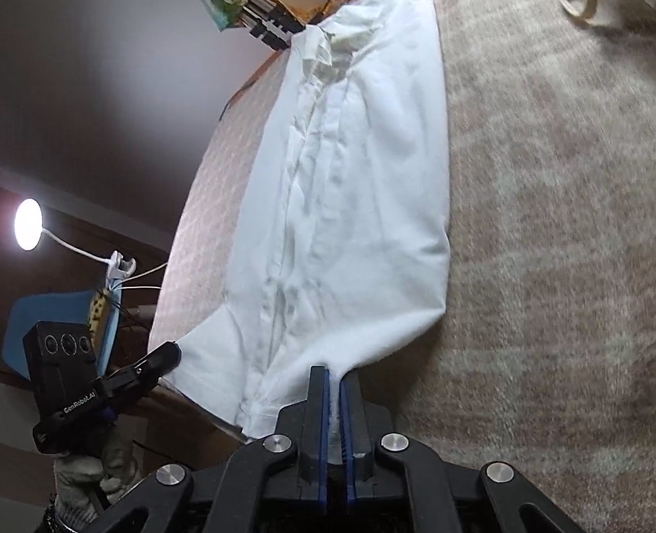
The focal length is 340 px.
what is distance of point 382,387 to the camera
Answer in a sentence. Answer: Along the camera's viewing axis, point 382,387 is 148 millimeters out.
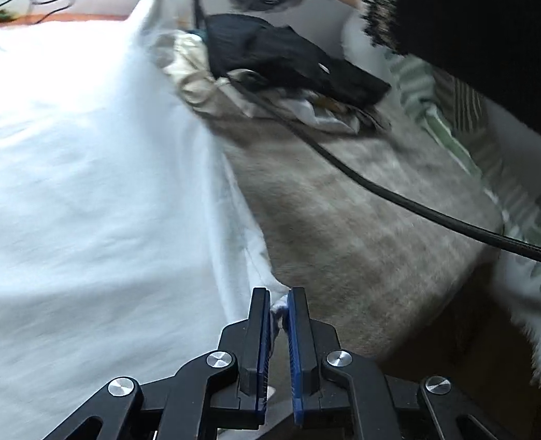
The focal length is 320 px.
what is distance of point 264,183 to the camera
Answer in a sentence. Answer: Along the camera's viewing axis, point 264,183 is 243 millimeters out.
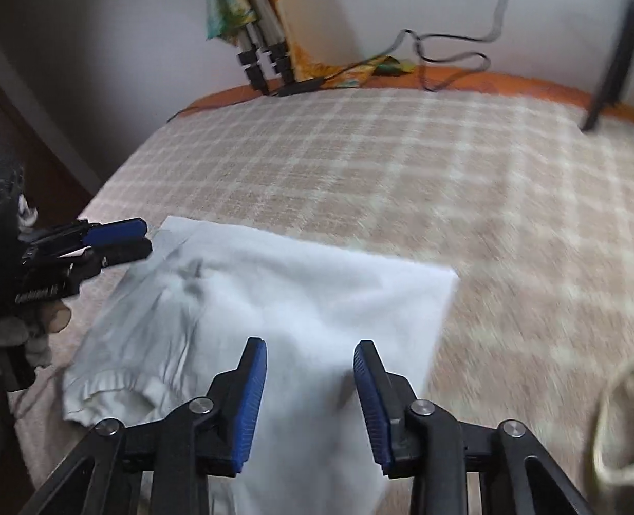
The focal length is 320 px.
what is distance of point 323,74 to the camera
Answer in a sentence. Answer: Along the camera's viewing axis, point 323,74 is 367 millimeters out.
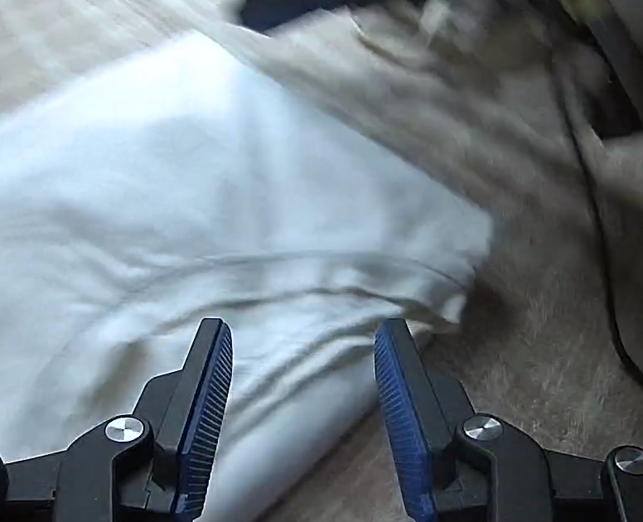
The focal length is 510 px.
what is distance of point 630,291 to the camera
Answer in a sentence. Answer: Along the camera's viewing axis, point 630,291 is 227 millimeters out.
